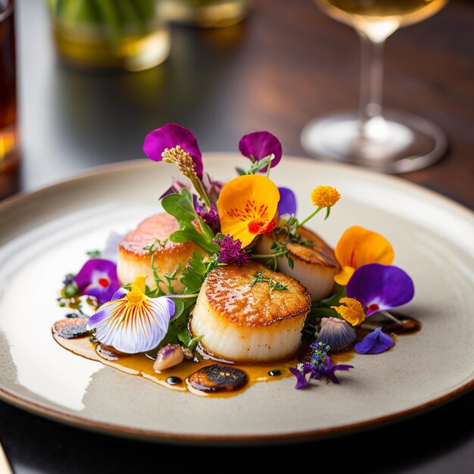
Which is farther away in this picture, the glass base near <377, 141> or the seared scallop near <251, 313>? the glass base
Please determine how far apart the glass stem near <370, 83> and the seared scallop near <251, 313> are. approx. 350 millimetres
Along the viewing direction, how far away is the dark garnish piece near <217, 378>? approx. 441 millimetres
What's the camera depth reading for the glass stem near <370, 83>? approx. 775 millimetres
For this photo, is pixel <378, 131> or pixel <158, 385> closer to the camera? pixel <158, 385>
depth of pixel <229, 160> approx. 582 millimetres
